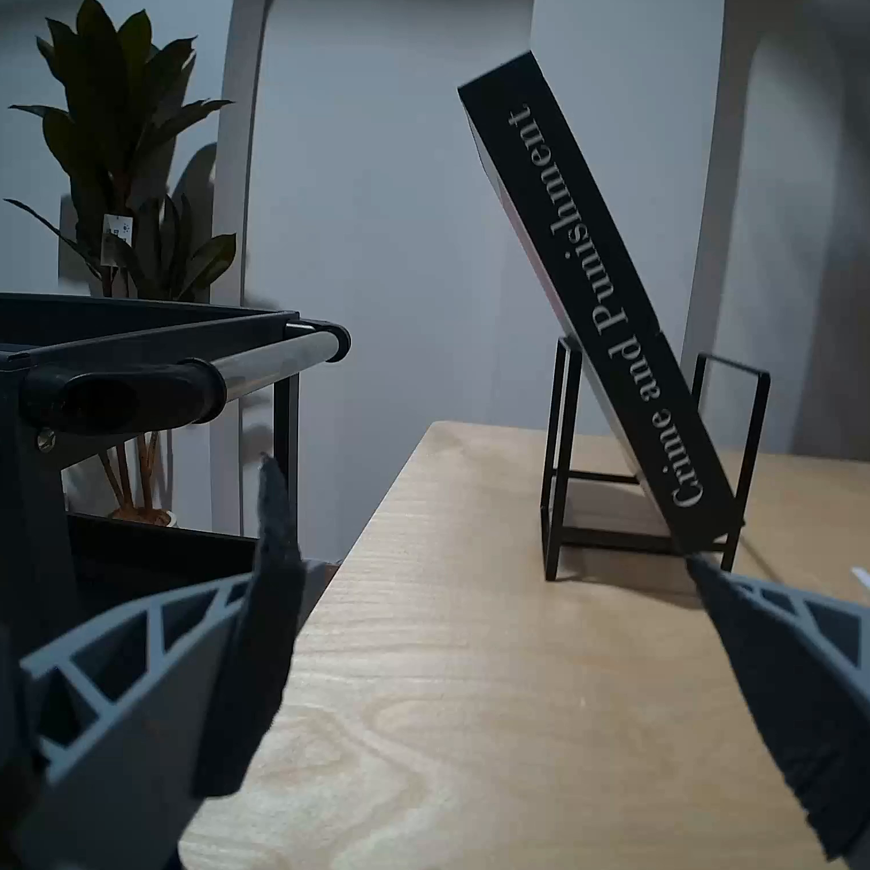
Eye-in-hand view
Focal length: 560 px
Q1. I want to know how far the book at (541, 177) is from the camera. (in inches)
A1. 10.3 inches

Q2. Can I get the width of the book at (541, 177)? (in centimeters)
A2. 4.4 centimeters

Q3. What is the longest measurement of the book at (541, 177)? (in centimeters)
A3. 26.6 centimeters

